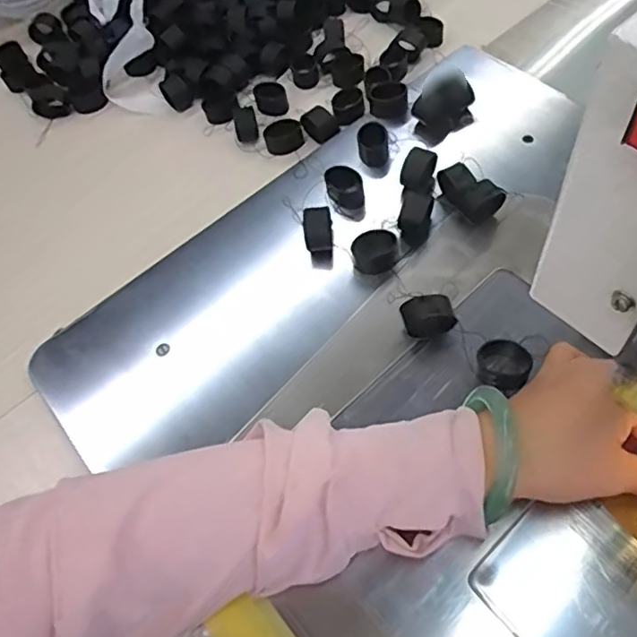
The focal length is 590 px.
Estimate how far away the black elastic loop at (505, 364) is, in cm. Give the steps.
Edges: (506, 339), (506, 397)
True span ≈ 3.4 cm
Span in the image = 397 - 339 = 58 px
Depth = focal length · true span / span in the image = 590 · 3.4 / 58 = 34.6 cm
